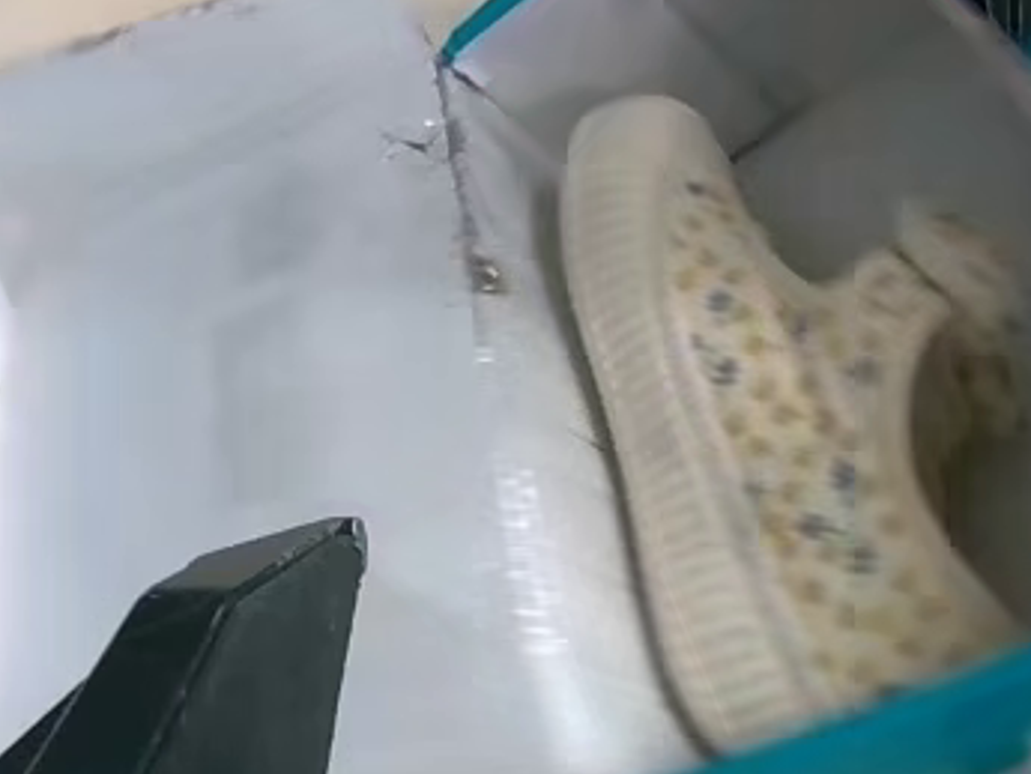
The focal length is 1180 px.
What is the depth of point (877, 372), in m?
0.21
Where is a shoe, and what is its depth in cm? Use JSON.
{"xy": [787, 410], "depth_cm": 21.0}
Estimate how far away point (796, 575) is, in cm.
19.3
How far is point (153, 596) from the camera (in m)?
0.08
